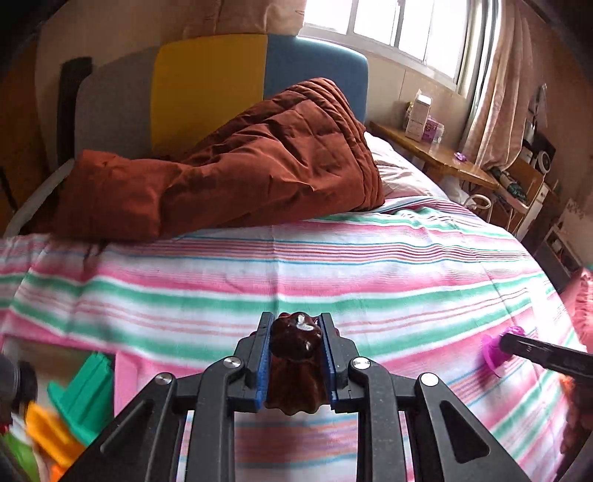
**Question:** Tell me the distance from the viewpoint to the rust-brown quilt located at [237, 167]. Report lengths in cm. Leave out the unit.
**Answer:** 22.6

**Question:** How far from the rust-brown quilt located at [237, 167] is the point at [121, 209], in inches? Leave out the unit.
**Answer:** 5.4

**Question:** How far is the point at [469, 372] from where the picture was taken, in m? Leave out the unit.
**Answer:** 0.157

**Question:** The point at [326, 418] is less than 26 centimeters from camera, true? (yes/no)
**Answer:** yes

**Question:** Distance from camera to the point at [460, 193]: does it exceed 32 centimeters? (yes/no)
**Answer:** yes

